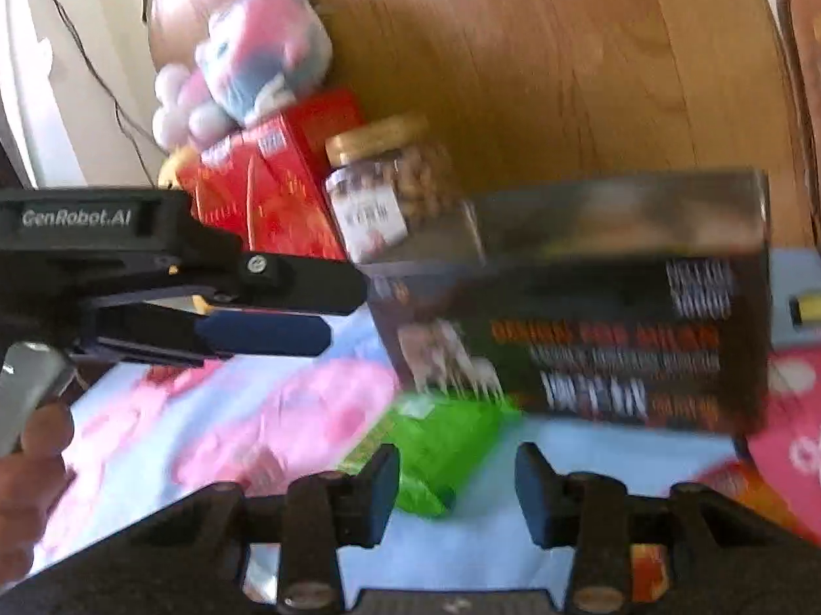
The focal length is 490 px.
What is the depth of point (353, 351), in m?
0.359
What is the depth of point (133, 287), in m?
0.113
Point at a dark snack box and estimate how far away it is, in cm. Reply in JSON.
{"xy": [606, 298], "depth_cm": 17.7}
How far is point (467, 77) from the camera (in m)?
0.404
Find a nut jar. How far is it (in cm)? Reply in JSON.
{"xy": [391, 179], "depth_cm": 34.8}
